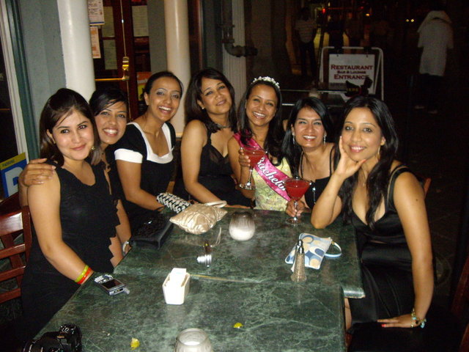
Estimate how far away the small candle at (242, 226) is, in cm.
186.2
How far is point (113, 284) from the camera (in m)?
1.520
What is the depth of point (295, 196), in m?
1.927
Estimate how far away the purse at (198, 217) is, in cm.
201.0
